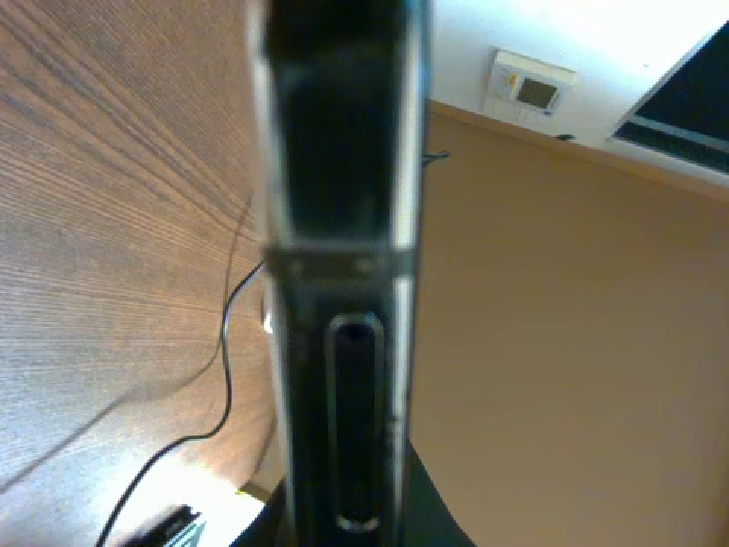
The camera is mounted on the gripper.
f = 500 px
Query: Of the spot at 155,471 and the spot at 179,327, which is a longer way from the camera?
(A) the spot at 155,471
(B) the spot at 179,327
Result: A
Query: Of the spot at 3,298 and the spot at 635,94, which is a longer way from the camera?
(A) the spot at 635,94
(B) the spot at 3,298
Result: A
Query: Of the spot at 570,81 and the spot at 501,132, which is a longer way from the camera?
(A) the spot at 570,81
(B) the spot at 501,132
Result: B
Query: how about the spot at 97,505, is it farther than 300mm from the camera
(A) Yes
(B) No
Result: A
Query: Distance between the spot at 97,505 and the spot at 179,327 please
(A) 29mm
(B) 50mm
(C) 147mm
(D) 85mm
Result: C
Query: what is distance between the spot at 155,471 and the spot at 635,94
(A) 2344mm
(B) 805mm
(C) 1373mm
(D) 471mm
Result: B
